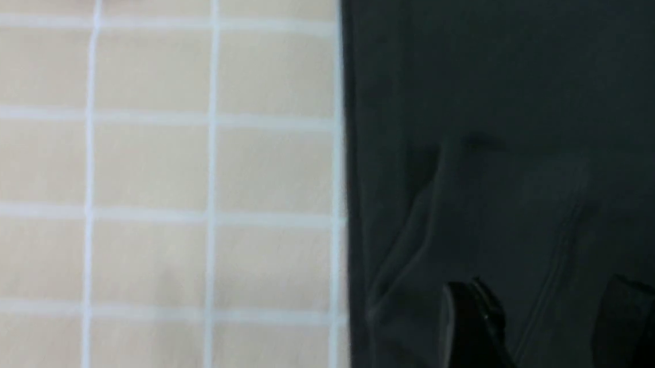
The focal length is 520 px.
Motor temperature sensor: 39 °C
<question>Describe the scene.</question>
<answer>A dark piece of fabric with folds and a seam lies on the right, next to a beige surface with a white grid pattern. Two black gripper fingers show at the bottom edge. The picture is somewhat blurry.</answer>
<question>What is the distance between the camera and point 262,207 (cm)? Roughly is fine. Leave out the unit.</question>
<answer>20</answer>
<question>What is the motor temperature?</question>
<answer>The motor temperature is 39 °C.</answer>
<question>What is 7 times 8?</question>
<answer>7 times 8 is 56.</answer>
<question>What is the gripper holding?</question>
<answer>Nothing that can be seen</answer>
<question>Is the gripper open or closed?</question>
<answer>The gripper looks open, with its two black fingers apart.</answer>
